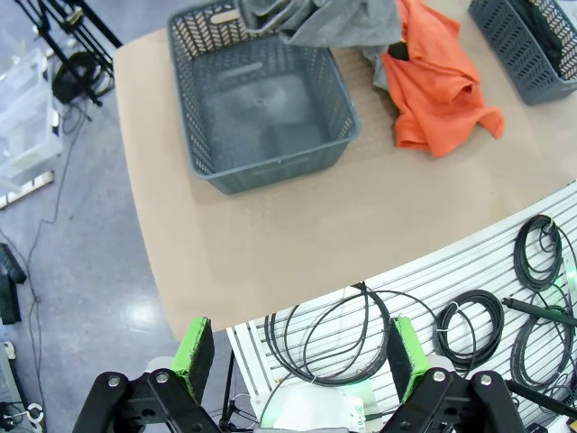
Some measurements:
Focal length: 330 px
Q1. In three-dimensional space, how far apart are the spot at pixel (317, 399) and the spot at pixel (45, 268)? In centimetres, please.
A1. 157.5

Q2. In three-dimensional space, how far apart are the spot at pixel (135, 225) and the spot at pixel (332, 192)? In centimetres, please.
A2. 119.5

Q3. In three-dimensional space, how far apart are the spot at pixel (403, 201) and the spot at pixel (237, 376)? In centimetres, please.
A3. 112.2

Q4. Need the farther of the spot at pixel (45, 268) and the spot at pixel (317, 399) from the camera.
A4. spot at pixel (45, 268)

Q5. the depth at the spot at pixel (237, 376)? In centimetres, please.
A5. 127.9

Q6. What is the depth value of the spot at pixel (403, 201)? In centimetres, please.
A6. 51.1

Q7. Is the spot at pixel (332, 192) more distant from the camera than 90 centimeters? Yes or no?
A7. no

